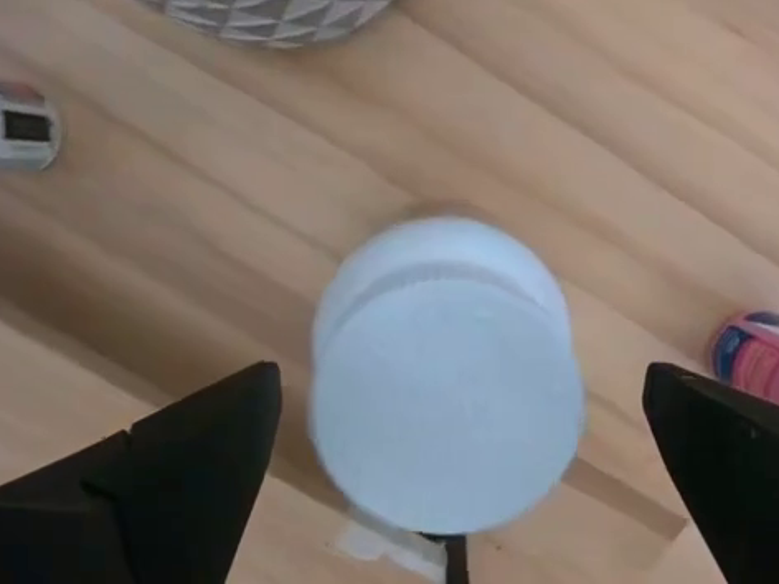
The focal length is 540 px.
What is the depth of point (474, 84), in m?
0.216
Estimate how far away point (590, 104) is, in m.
0.217
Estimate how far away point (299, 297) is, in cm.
23.5
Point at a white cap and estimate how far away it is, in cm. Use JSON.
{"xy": [449, 388], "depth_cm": 10.1}
